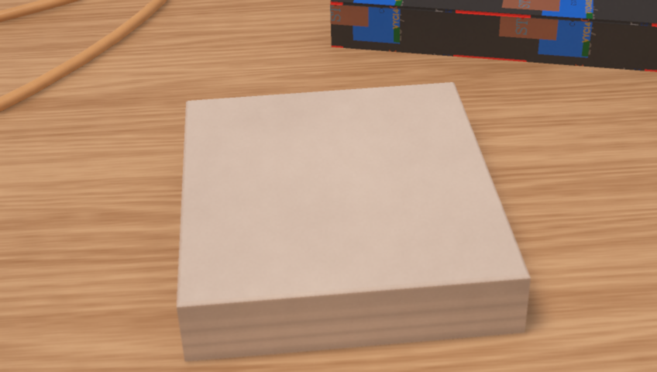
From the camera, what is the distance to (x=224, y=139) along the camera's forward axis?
0.339 metres

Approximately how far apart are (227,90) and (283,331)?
153 mm

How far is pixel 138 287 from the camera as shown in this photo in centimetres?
31.2

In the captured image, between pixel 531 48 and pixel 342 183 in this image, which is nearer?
pixel 342 183

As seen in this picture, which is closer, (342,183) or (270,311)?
(270,311)

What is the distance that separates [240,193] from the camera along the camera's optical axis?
0.313 meters

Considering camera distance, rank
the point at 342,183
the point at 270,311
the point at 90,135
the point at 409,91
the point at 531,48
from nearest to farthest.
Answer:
the point at 270,311 < the point at 342,183 < the point at 409,91 < the point at 90,135 < the point at 531,48

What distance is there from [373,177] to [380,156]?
12 mm

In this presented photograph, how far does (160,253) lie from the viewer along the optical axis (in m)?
0.325

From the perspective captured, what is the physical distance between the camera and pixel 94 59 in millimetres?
435

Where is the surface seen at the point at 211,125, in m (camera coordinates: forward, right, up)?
(0.346, -0.039, 0.020)

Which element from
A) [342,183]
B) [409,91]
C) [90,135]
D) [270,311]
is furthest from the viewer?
[90,135]

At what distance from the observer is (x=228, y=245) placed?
292mm

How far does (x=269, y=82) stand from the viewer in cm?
41.4

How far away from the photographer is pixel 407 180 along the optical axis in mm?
316

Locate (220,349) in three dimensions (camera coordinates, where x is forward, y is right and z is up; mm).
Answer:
(283, -30, -45)

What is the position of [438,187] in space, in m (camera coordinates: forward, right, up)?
(0.313, 0.034, 0.000)

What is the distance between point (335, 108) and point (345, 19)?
0.087 m

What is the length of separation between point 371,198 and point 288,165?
3.2 centimetres

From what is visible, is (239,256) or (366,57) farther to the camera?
(366,57)

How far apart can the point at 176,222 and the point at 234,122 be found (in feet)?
0.130

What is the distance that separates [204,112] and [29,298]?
88mm

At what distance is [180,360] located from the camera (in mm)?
286
